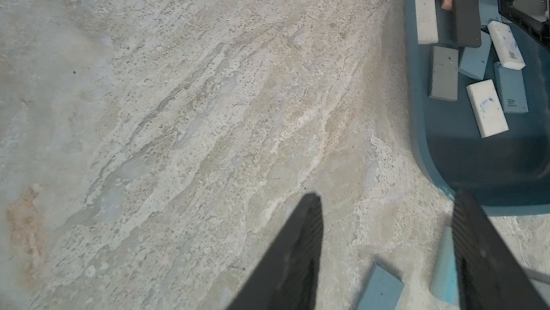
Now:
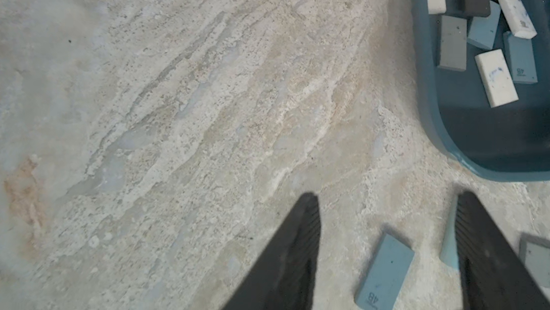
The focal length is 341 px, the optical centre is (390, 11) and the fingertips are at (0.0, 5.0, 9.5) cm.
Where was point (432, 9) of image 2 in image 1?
[424, 40]
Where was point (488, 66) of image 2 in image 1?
[478, 96]
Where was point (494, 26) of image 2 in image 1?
[485, 57]
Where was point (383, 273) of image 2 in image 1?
[373, 305]
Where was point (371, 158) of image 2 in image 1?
[363, 188]
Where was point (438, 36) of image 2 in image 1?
[430, 66]
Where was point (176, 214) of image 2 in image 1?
[171, 244]
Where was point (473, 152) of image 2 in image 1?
[463, 183]
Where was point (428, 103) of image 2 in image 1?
[418, 132]
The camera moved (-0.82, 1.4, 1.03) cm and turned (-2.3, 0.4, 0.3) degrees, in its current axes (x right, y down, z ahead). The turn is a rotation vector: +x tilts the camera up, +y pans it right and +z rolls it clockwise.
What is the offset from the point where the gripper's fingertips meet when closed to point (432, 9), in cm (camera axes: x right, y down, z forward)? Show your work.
In image 1: (424, 40)
Lens distortion: small, but non-square pixels can throw off triangulation
Depth: about 31.0 cm
Right of the camera = (x - centre x) * depth / focal length = (432 - 390) * 31.0 / 341 = 3.8 cm
Down from the camera = (y - centre y) * depth / focal length = (9 - 11) * 31.0 / 341 = -0.2 cm
From the fingertips = (right, down, depth) - fingertips = (3.8, -0.2, 31.0) - (0.0, 5.0, 9.5) = (3.8, -5.2, 21.5) cm
Would the fingertips close on that exact spot? no
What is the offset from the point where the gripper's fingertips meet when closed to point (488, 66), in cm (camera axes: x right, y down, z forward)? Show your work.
In image 1: (478, 96)
Lens distortion: small, but non-square pixels can throw off triangulation
Depth: about 30.0 cm
Right of the camera: about 8.6 cm
Down from the camera: about 4.5 cm
From the fingertips = (right, down, depth) - fingertips = (8.6, 4.5, 30.0) - (0.0, 5.0, 9.5) = (8.6, -0.5, 20.5) cm
Would the fingertips close on that exact spot? no
